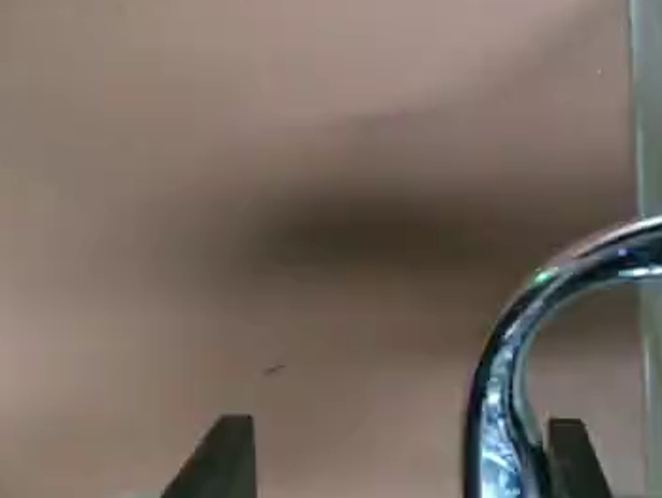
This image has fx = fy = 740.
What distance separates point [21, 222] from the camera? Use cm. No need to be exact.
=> 39
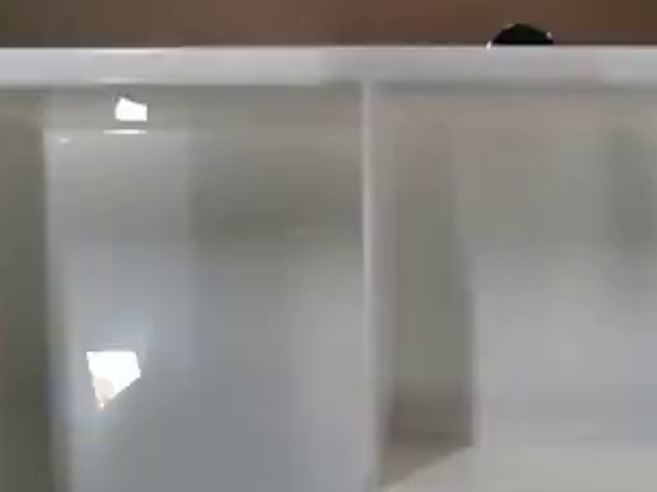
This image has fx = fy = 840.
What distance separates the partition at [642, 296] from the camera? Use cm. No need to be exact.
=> 16
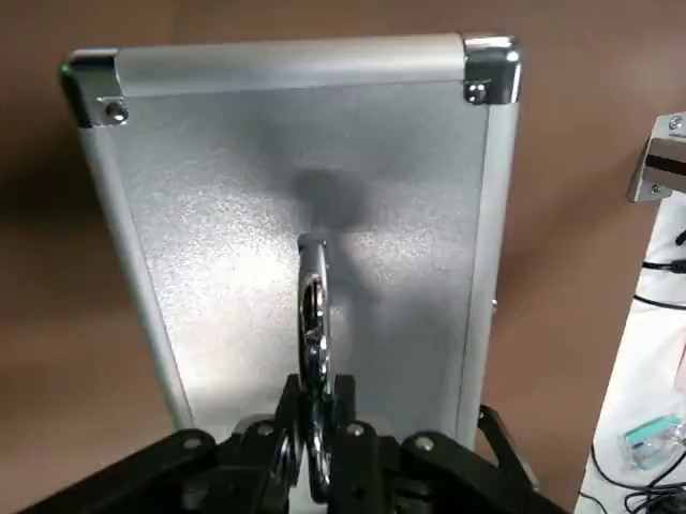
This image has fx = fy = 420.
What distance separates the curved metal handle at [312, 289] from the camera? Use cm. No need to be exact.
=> 13
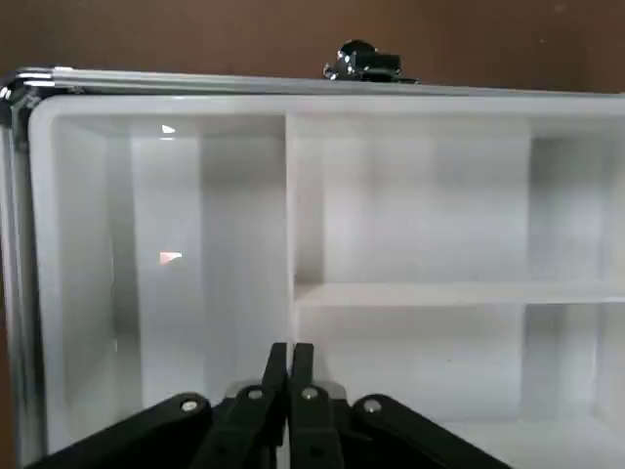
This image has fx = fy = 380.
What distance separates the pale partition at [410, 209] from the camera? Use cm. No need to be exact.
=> 17
